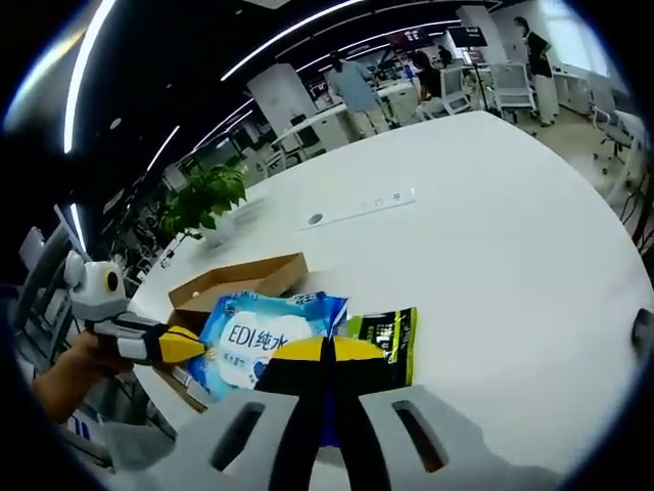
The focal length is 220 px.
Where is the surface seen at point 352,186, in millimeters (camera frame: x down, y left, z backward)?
(-156, -68, -596)

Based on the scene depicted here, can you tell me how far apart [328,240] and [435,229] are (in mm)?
222

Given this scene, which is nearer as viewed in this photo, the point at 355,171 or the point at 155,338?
the point at 155,338

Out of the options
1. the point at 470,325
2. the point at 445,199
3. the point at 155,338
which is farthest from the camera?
the point at 445,199

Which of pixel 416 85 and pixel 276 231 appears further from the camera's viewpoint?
pixel 416 85

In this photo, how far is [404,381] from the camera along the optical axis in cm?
19.1

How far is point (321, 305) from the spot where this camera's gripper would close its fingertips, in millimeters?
29

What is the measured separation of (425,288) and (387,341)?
89mm

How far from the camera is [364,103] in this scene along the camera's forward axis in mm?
2182

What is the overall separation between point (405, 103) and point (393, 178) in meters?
2.517

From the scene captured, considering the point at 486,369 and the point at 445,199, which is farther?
the point at 445,199

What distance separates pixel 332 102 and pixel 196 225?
5.221 meters

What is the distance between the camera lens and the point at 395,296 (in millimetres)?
287

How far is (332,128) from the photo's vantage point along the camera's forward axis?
2.821 meters

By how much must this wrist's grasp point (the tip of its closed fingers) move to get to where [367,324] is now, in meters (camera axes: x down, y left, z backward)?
(0.056, -0.042, -0.145)

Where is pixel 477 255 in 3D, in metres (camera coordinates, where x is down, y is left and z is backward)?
(0.020, -0.219, -0.261)

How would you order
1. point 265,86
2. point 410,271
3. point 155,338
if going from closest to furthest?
1. point 155,338
2. point 410,271
3. point 265,86

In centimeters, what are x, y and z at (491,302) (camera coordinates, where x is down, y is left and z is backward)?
(7.6, -20.3, -20.5)

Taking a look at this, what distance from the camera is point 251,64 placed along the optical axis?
3.556 metres

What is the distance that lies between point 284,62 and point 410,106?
4324mm

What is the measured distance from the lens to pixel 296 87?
4.595 meters

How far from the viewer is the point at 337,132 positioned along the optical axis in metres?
2.850

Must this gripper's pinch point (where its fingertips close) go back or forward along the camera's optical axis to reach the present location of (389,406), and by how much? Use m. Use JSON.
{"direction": "back", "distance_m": 0.078}

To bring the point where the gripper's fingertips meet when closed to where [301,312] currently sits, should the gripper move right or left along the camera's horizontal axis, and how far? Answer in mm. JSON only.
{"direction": "left", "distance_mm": 31}

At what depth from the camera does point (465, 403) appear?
0.140 meters

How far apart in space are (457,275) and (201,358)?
1.075ft

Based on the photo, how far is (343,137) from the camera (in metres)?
2.886
